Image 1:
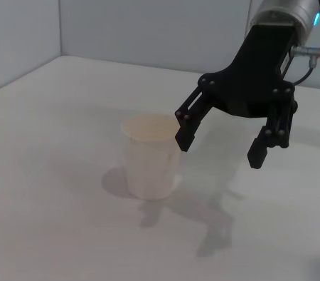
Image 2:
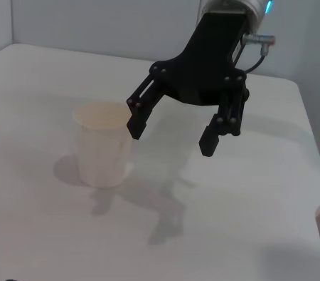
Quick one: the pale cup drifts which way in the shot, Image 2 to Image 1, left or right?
Right

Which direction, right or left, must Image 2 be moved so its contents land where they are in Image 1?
Right

